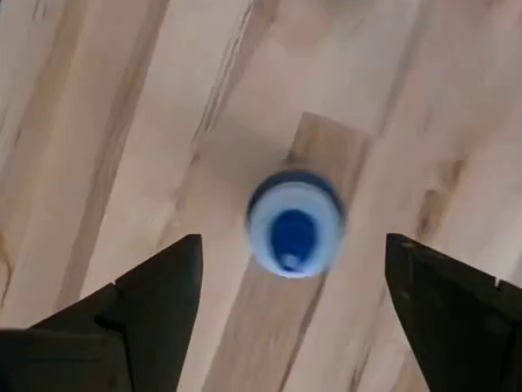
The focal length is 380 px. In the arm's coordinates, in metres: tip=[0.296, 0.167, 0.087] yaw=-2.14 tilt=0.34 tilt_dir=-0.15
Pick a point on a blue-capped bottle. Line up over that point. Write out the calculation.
Blue-capped bottle: at (294, 220)
Where the gripper would land: (298, 247)
Offset right in the image ≈ -0.001 m
Offset up in the image ≈ 0.008 m
Image right, in the arm's axes = (cos(yaw), sin(yaw)) = (cos(-2.14), sin(-2.14)) = (-0.539, -0.842)
Image up, in the arm's axes = (-sin(yaw), cos(yaw)) = (0.842, -0.539)
Move = offset right * image right + offset up * image up = -0.001 * (-0.539, -0.842) + 0.008 * (0.842, -0.539) = (0.007, -0.003) m
New position = tip + move = (0.296, 0.167) + (0.007, -0.003) = (0.303, 0.164) m
Distance to move = sqrt(0.007^2 + (-0.003)^2) = 0.008 m
Already lined up (within 0.02 m)? 0.008 < 0.02, so yes
